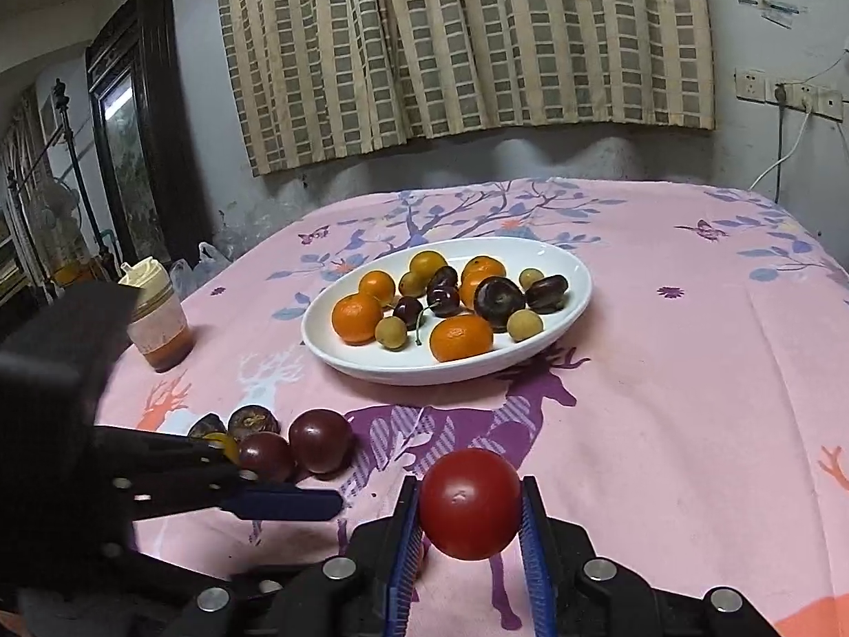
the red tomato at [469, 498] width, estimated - 1.0 inches.
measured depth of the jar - 15.2 inches.
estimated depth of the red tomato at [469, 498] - 4.1 inches.
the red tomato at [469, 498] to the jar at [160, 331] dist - 18.2 inches.
